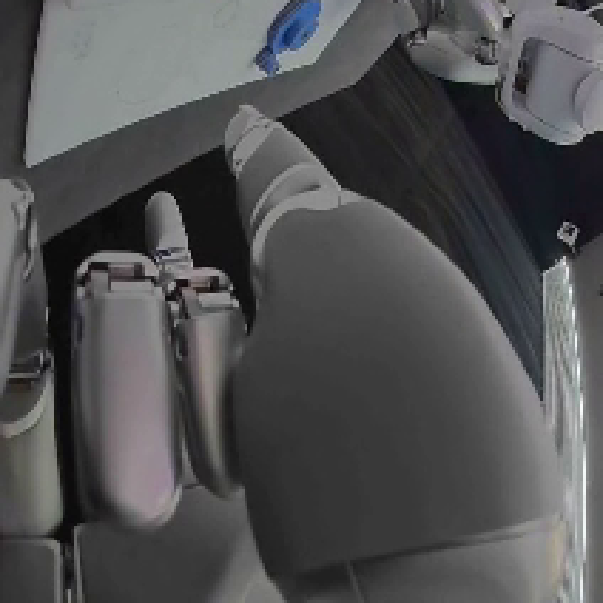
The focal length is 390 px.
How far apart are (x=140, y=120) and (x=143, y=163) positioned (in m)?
0.072

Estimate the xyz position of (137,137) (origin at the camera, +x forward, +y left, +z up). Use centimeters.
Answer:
(29.4, 13.9, 11.1)

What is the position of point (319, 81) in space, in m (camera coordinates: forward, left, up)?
(0.595, -0.034, 0.293)

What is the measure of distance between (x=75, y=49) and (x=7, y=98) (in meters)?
0.043

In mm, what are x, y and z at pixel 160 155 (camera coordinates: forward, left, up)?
(355, 141, 117)

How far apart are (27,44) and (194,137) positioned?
0.257 m

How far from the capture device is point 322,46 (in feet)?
1.467

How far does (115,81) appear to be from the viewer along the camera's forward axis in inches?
8.04

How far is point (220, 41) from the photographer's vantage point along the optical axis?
26.2cm

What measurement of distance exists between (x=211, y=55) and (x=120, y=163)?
0.114 m

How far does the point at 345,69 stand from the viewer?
2.139ft

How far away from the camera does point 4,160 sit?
0.182 m

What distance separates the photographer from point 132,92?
22.9 cm

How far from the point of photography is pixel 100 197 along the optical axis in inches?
12.88

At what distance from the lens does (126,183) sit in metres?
0.347

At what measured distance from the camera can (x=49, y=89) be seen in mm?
164
